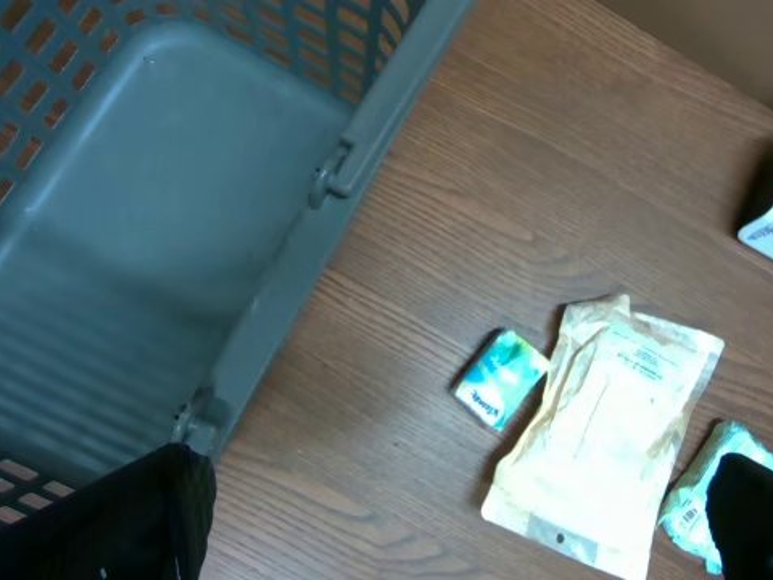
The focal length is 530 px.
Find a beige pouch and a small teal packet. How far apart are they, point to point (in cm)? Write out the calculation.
Beige pouch: pixel (583, 474), depth ≈ 43.6 cm
Small teal packet: pixel (508, 369), depth ≈ 44.0 cm
Difference across the image ≈ 10.8 cm
Depth difference = 44.0 - 43.6 = 0.4 cm
Distance = √(difference across the image² + depth difference²) = √(10.8² + 0.4²) = 10.8 cm
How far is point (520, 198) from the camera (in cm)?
49.4
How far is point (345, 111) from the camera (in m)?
0.444
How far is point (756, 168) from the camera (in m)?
0.535
